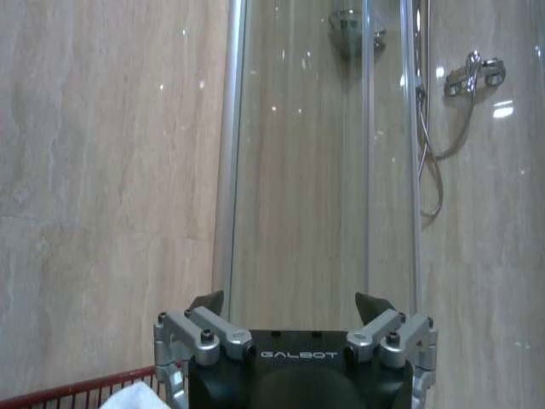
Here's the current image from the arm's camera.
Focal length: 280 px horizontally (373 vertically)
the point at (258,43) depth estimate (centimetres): 78
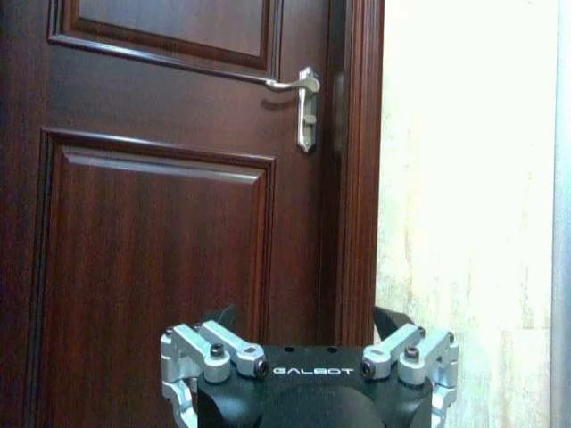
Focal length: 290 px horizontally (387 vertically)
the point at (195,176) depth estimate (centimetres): 60
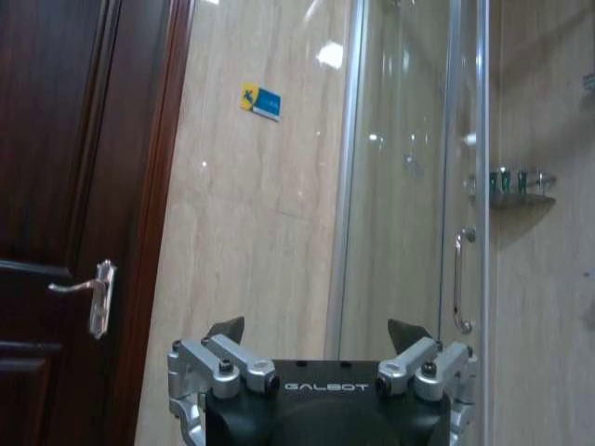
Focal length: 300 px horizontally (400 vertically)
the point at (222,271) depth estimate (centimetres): 82
